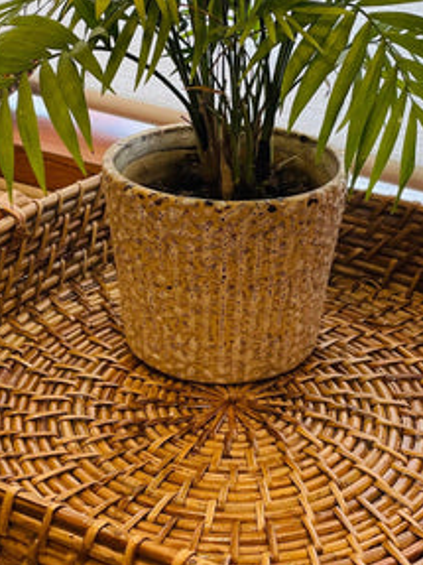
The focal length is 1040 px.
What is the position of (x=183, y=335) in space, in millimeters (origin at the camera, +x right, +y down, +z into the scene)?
(-20, 38, 760)

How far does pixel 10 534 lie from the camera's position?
0.59 meters

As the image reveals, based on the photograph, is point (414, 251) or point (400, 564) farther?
point (414, 251)

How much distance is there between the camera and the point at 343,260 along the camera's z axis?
3.11 feet

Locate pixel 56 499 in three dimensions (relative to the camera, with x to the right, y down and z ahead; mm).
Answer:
(-96, 133, 652)

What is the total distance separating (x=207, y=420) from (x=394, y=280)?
0.26m

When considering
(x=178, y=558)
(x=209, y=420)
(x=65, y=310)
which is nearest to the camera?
(x=178, y=558)

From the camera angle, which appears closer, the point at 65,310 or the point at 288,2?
the point at 288,2

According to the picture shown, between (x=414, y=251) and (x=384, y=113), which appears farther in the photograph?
(x=414, y=251)

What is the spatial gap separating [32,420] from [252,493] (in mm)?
170

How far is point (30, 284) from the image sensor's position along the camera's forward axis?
2.92 ft

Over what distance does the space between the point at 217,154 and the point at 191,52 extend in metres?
0.08

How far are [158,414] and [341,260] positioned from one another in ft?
0.90

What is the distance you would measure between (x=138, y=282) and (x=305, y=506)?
199 millimetres

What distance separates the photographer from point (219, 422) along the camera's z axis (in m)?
0.75

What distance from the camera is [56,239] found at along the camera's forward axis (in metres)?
0.90

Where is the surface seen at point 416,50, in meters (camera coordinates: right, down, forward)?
(0.12, -0.14, 0.62)

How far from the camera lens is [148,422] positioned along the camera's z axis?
29.3 inches

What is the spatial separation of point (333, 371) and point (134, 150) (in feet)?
0.75

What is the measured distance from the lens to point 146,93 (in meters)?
1.29

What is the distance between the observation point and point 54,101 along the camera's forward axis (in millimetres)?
637

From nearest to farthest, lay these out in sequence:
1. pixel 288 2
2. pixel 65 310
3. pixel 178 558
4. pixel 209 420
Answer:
1. pixel 178 558
2. pixel 288 2
3. pixel 209 420
4. pixel 65 310

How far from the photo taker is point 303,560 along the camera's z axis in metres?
0.62
